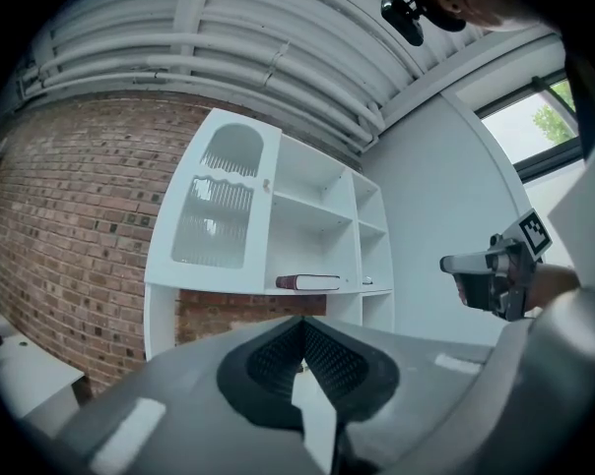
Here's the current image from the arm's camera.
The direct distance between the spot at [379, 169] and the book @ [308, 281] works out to 131.5 centimetres.
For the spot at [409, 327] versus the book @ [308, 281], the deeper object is the spot at [409, 327].
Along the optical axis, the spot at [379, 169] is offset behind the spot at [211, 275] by 88.4 centimetres.
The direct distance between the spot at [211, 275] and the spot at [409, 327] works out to 119.4 centimetres.
